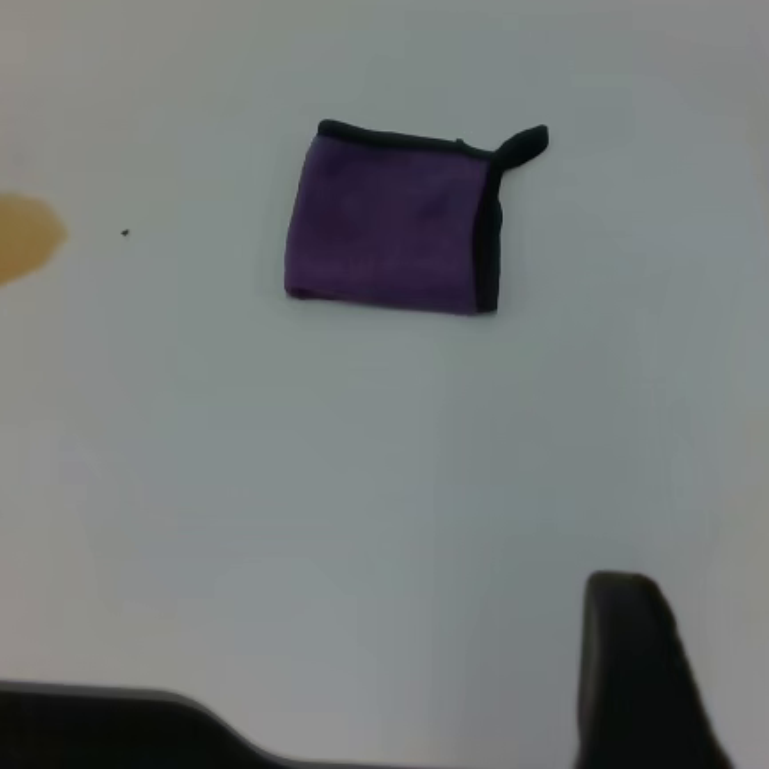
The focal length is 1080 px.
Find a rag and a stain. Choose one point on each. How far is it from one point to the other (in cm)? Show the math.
Rag: at (391, 217), depth ≈ 59.0 cm
Stain: at (2, 242), depth ≈ 59.3 cm
Difference across the image ≈ 21.2 cm
Depth difference = 59.3 - 59.0 = 0.3 cm
Total distance = sqrt(difference across the image^2 + depth difference^2) = sqrt(21.2^2 + 0.3^2) = 21.2 cm
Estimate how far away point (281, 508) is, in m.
0.510
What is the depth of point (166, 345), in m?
0.559
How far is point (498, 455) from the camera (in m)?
0.526
